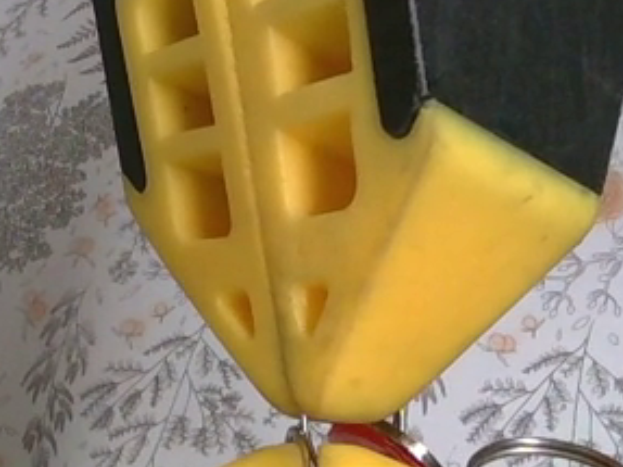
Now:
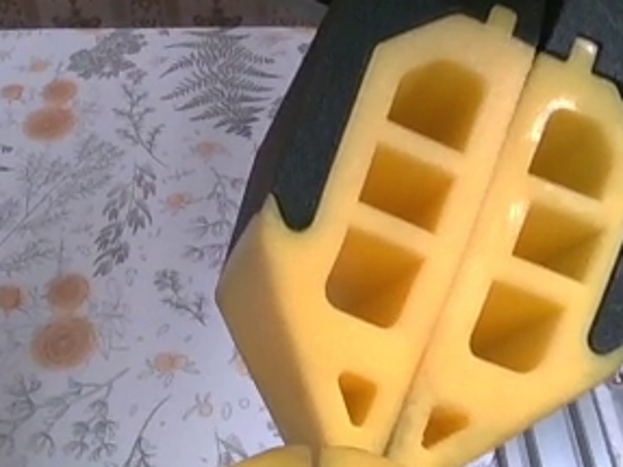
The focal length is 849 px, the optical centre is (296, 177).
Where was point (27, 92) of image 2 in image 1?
out of view
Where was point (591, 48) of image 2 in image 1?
moved
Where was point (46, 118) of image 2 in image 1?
out of view
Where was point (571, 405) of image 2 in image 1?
out of view
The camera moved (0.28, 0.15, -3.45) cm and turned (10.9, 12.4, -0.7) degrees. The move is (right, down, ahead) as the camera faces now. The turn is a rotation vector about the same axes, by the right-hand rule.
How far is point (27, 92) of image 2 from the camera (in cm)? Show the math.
Match in image 1: out of view, so can't triangulate
Depth ≈ 70.8 cm
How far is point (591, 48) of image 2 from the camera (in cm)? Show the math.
Match in image 1: it moved, so can't triangulate
Depth ≈ 11.0 cm
